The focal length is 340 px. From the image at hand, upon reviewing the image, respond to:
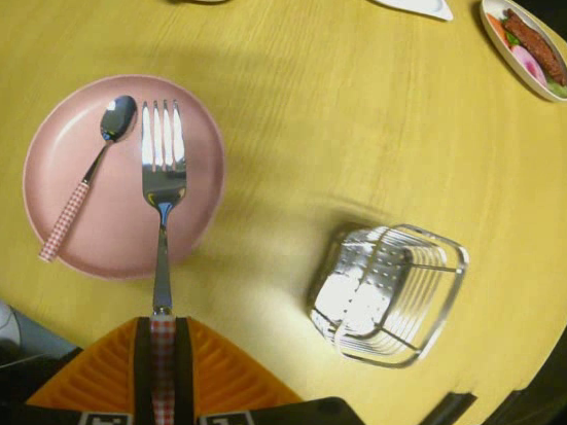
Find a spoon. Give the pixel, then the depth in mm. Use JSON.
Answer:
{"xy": [95, 172], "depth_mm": 281}

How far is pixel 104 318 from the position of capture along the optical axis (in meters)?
0.274

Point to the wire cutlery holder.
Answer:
[391, 291]

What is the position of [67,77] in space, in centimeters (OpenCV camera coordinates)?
(-23.4, -18.0, 29.6)

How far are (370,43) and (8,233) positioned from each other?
1.548ft

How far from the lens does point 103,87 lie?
10.86 inches

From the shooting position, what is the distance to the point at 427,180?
0.317 m

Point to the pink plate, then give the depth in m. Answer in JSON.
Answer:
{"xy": [195, 207], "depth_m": 0.284}

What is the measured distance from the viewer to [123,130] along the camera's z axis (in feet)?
0.936

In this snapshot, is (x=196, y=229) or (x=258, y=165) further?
(x=258, y=165)

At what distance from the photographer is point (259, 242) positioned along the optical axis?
0.970ft

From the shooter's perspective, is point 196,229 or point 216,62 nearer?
point 196,229

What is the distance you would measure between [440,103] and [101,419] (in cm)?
40.1

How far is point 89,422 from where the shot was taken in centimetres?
5.5

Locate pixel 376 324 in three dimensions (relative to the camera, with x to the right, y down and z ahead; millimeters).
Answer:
(94, 117, 296)

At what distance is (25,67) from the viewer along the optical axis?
29.3 centimetres

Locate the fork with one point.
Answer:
[165, 166]

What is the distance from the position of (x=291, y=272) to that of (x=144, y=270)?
128mm

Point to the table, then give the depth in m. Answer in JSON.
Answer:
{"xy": [323, 109], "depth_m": 0.315}

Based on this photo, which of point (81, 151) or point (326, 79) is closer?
point (81, 151)

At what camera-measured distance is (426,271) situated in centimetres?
30.4

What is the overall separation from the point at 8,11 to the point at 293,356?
2.171 ft
